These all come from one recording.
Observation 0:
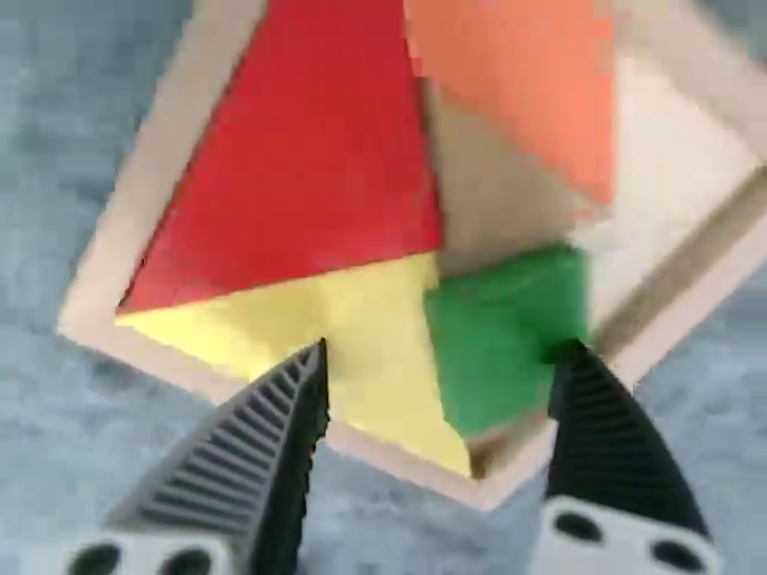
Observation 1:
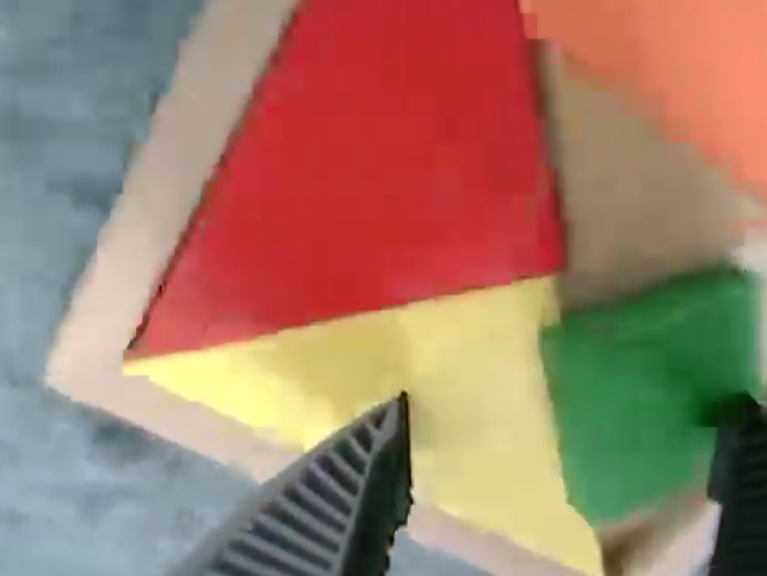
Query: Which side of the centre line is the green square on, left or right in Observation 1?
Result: right
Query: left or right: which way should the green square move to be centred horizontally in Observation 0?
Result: left
